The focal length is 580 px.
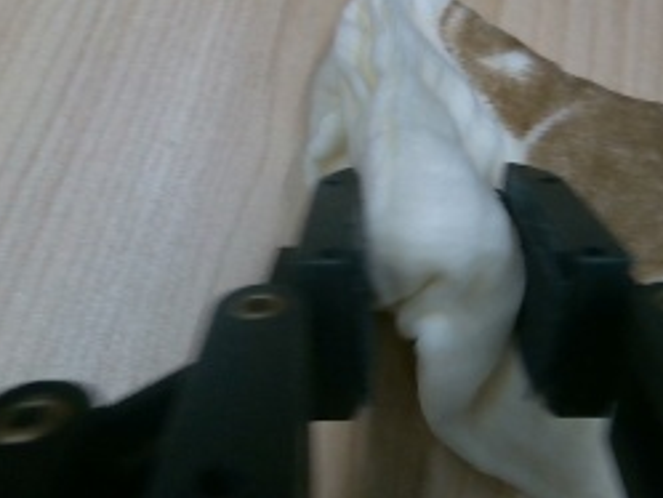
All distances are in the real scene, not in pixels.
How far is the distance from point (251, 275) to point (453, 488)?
0.053 m

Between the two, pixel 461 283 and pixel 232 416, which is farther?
pixel 461 283

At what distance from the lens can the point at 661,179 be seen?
9.9cm

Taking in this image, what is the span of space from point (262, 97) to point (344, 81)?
2.1 cm

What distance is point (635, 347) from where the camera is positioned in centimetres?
6.6

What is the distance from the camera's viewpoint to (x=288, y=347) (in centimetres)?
6.7

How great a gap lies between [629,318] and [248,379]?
0.047m

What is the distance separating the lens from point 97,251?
4.54 inches

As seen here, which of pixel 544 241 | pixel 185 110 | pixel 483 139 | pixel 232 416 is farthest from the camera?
pixel 185 110

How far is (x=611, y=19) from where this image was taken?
12.3 centimetres

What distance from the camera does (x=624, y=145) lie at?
0.331ft

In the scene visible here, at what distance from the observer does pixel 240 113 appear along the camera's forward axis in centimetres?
12.1

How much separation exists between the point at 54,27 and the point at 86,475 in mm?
104

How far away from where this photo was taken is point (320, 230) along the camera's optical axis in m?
0.082

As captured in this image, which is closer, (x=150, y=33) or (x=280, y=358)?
(x=280, y=358)

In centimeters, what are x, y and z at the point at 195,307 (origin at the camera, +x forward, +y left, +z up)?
(11.2, 2.5, -1.1)

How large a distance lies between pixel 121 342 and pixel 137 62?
58mm

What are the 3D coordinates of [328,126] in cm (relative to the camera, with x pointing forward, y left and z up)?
(11.2, 0.0, 2.4)

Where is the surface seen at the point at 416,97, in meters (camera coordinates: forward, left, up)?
(0.101, -0.015, 0.027)

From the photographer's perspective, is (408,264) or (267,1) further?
(267,1)

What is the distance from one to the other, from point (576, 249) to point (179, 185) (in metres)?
0.078

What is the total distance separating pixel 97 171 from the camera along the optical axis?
119 millimetres

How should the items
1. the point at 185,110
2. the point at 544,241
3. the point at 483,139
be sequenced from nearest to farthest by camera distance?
the point at 544,241, the point at 483,139, the point at 185,110
